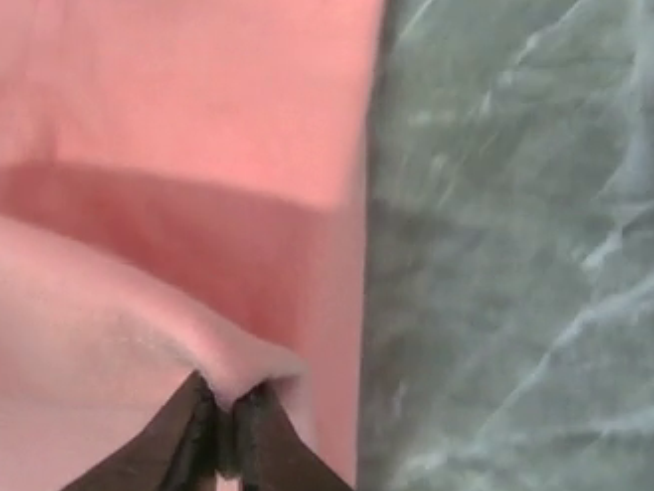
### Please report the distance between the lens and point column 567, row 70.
Approx. 184 millimeters.

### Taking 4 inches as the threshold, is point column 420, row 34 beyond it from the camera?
Yes.

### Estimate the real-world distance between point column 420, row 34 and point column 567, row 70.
Approx. 34 millimeters.

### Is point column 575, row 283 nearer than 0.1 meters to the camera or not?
No.

